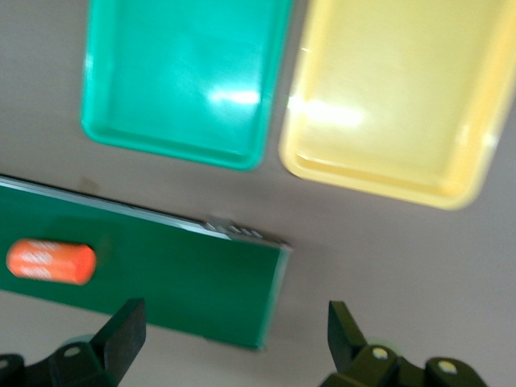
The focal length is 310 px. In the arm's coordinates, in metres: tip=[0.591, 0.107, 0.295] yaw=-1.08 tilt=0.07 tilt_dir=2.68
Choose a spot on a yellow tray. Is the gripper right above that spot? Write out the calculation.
Yellow tray: pixel (403, 89)
Going straight down, the gripper lands at: (261, 204)
Gap right in the picture ≈ 0.193 m
Gap up in the picture ≈ 0.158 m
Picture right, in the arm's axes = (cos(yaw), sin(yaw)) = (cos(-1.08), sin(-1.08)) = (0.471, -0.882)
Picture up, in the arm's axes = (-sin(yaw), cos(yaw)) = (0.882, 0.471)
Move = gap right * picture right + gap up * picture up = 0.193 * (0.471, -0.882) + 0.158 * (0.882, 0.471) = (0.230, -0.096) m
Target = tip + move = (0.591, 0.107) + (0.230, -0.096) = (0.821, 0.011) m
Distance to move = sqrt(0.230^2 + (-0.096)^2) = 0.249 m
Lined up (within 0.02 m)? 0.249 >= 0.02, so no
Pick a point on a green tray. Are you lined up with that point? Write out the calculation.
Green tray: pixel (185, 76)
Going straight down, the gripper lands at: (261, 204)
Gap right in the picture ≈ -0.102 m
Gap up in the picture ≈ 0.180 m
Picture right, in the arm's axes = (cos(yaw), sin(yaw)) = (cos(-1.08), sin(-1.08)) = (0.471, -0.882)
Picture up, in the arm's axes = (-sin(yaw), cos(yaw)) = (0.882, 0.471)
Move = gap right * picture right + gap up * picture up = -0.102 * (0.471, -0.882) + 0.180 * (0.882, 0.471) = (0.111, 0.175) m
Target = tip + move = (0.591, 0.107) + (0.111, 0.175) = (0.702, 0.282) m
Distance to move = sqrt(0.111^2 + 0.175^2) = 0.207 m
Lined up (within 0.02 m)? 0.207 >= 0.02, so no
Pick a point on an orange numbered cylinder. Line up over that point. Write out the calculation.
Orange numbered cylinder: pixel (51, 262)
Going straight down, the gripper lands at: (261, 204)
Gap right in the picture ≈ -0.245 m
Gap up in the picture ≈ -0.048 m
Picture right, in the arm's axes = (cos(yaw), sin(yaw)) = (cos(-1.08), sin(-1.08)) = (0.471, -0.882)
Picture up, in the arm's axes = (-sin(yaw), cos(yaw)) = (0.882, 0.471)
Move = gap right * picture right + gap up * picture up = -0.245 * (0.471, -0.882) + (-0.048) * (0.882, 0.471) = (-0.158, 0.193) m
Target = tip + move = (0.591, 0.107) + (-0.158, 0.193) = (0.433, 0.300) m
Distance to move = sqrt((-0.158)^2 + 0.193^2) = 0.249 m
Already lined up (within 0.02 m)? 0.249 >= 0.02, so no
